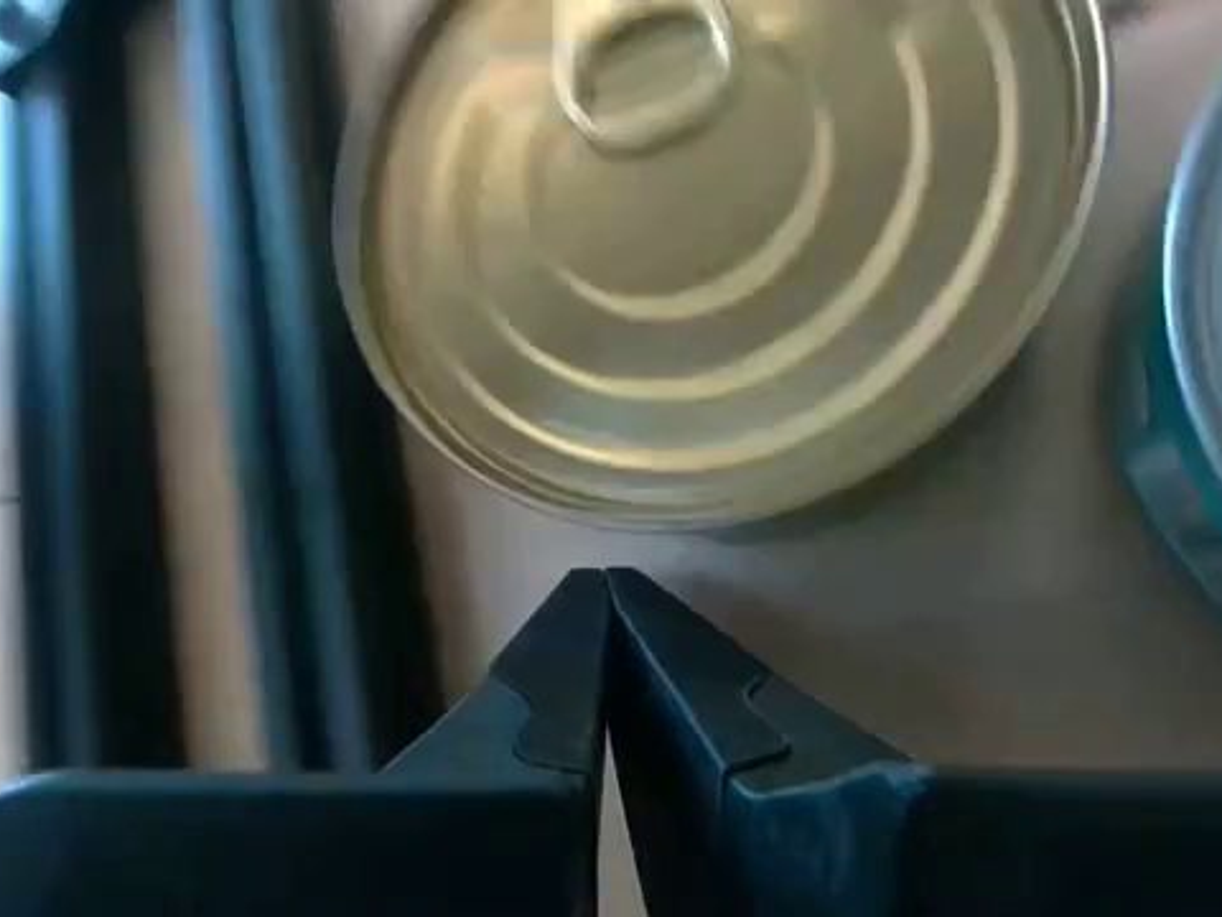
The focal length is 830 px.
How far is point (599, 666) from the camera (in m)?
0.076
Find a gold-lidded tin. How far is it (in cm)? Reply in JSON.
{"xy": [714, 212], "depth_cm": 9.6}
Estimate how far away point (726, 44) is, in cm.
9.4
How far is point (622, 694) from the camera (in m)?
0.087
